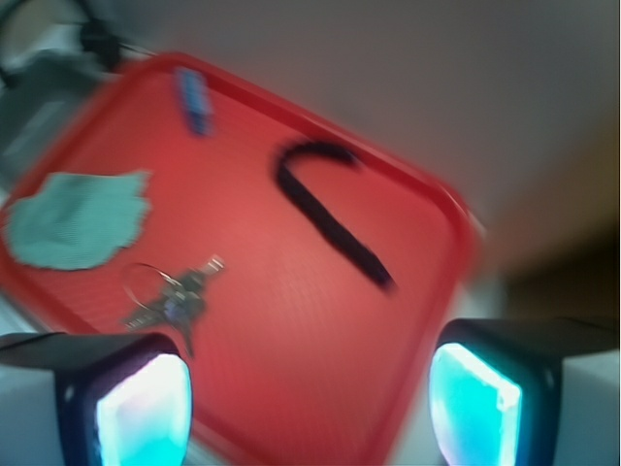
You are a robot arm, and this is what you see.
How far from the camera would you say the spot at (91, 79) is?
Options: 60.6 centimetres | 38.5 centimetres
38.5 centimetres
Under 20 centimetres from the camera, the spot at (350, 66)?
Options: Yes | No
No
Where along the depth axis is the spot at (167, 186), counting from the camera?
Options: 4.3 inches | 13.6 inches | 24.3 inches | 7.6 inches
13.6 inches
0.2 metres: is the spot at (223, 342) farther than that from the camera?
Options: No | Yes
Yes
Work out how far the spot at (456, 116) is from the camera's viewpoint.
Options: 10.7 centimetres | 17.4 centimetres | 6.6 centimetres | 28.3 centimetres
28.3 centimetres
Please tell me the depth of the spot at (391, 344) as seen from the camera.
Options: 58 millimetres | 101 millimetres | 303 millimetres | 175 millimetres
303 millimetres
